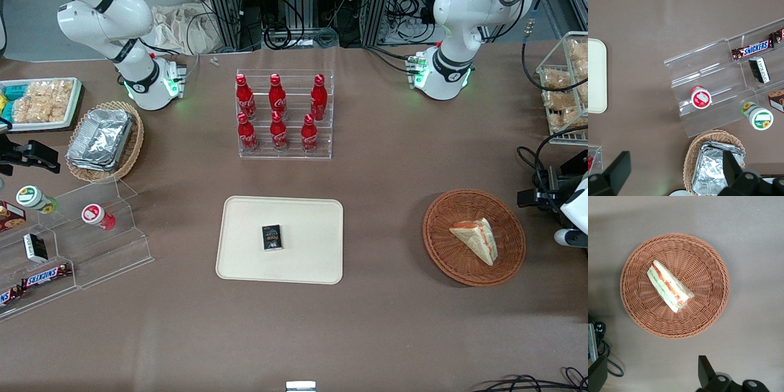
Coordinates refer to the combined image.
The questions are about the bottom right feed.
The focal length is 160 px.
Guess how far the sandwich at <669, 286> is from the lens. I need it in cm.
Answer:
about 39.7 centimetres
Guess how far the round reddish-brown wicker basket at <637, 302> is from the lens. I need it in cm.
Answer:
about 44.9 centimetres
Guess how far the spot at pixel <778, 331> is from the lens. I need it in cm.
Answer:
about 54.3 centimetres
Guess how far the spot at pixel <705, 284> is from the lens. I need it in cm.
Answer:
about 46.5 centimetres
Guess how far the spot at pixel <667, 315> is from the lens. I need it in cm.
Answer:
about 47.8 centimetres
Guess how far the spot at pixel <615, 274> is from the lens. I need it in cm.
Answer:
about 45.6 centimetres
